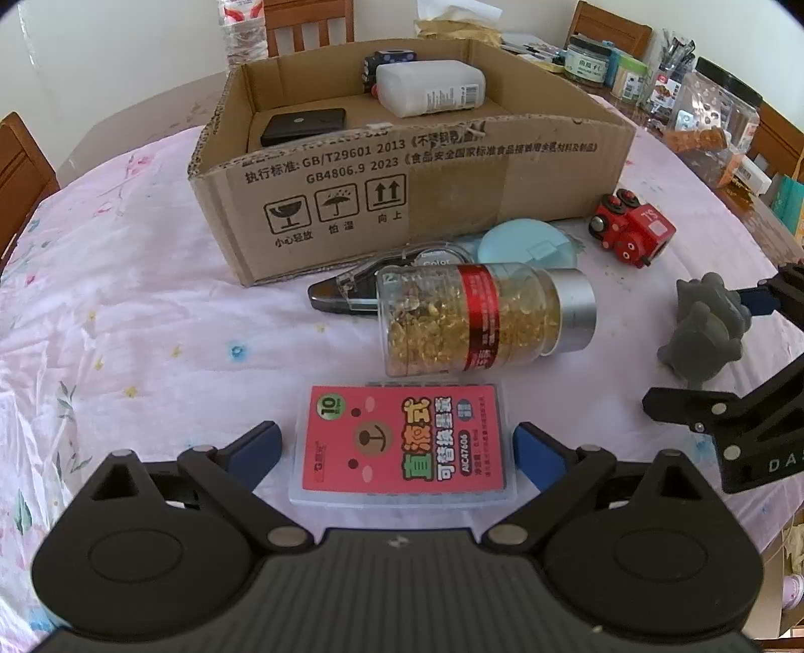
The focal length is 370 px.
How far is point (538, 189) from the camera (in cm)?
19.0
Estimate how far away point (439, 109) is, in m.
0.278
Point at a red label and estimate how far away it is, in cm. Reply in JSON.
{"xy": [478, 284], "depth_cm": 13.7}
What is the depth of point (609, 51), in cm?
38.1
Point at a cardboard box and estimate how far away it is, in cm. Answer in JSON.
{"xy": [540, 150], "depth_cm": 16.8}
